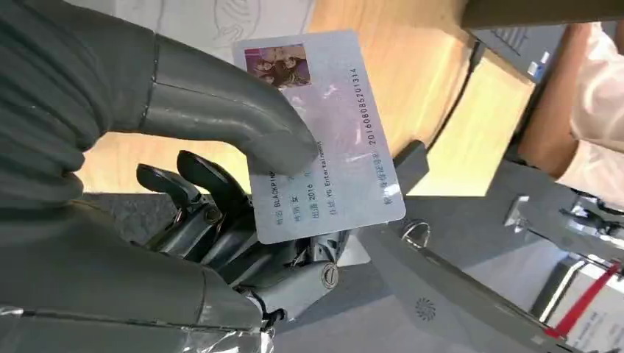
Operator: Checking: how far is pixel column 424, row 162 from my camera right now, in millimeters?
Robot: About 426 mm.
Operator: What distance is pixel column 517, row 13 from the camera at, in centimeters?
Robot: About 32.4 cm.
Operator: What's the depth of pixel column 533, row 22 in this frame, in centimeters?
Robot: About 31.4 cm.
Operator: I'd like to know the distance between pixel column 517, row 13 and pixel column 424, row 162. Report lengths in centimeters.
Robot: About 19.1 cm.
